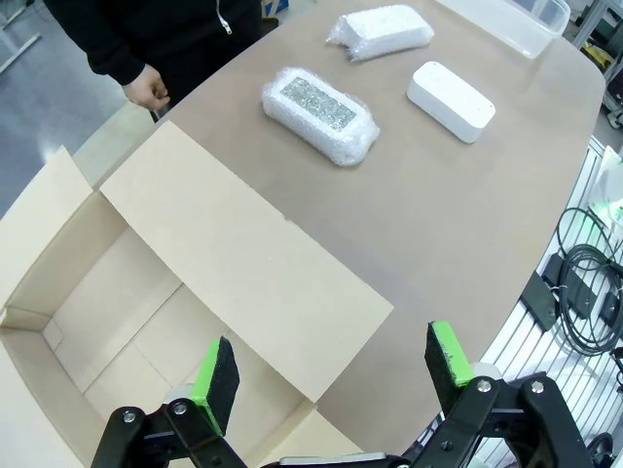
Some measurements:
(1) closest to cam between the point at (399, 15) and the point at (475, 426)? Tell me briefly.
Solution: The point at (475, 426), by the look of it.
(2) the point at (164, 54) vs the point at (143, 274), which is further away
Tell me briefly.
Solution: The point at (164, 54), by depth.
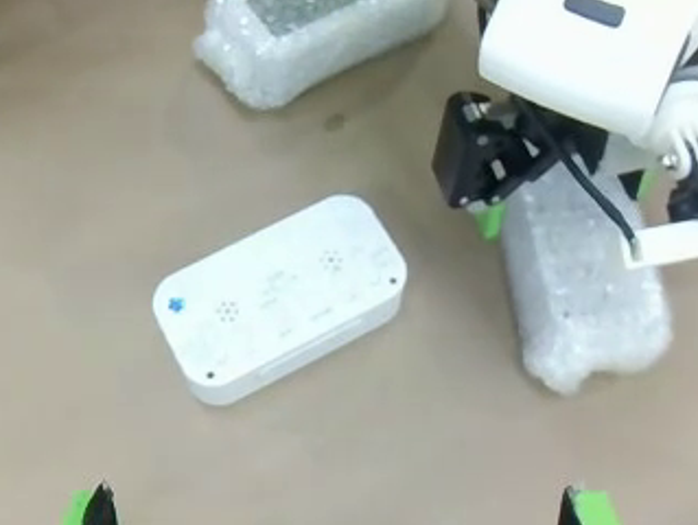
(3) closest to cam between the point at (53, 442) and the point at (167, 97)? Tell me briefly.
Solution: The point at (53, 442), by the look of it.
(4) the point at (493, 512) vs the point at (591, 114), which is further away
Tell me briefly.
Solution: The point at (493, 512), by depth.
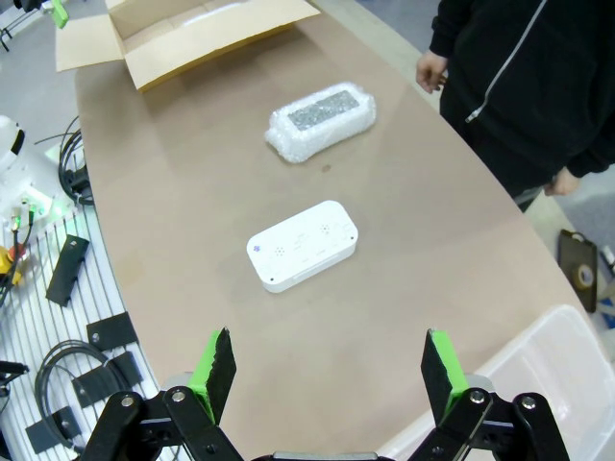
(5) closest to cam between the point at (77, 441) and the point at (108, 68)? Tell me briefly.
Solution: The point at (77, 441), by the look of it.
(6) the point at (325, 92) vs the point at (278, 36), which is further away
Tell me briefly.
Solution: The point at (278, 36), by depth.
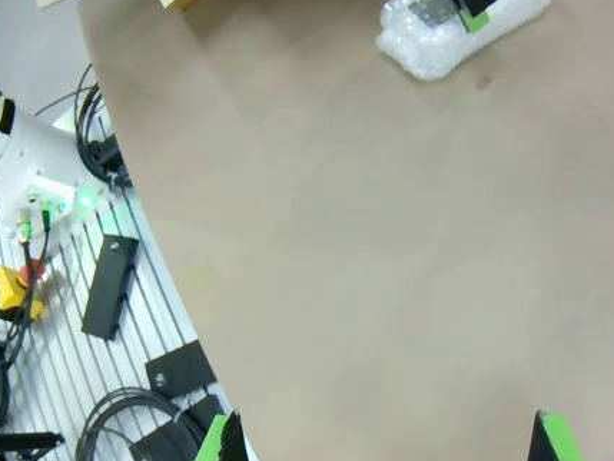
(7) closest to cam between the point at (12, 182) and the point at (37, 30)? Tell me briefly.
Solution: The point at (12, 182), by the look of it.
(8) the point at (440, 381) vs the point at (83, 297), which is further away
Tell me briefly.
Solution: The point at (83, 297), by depth.
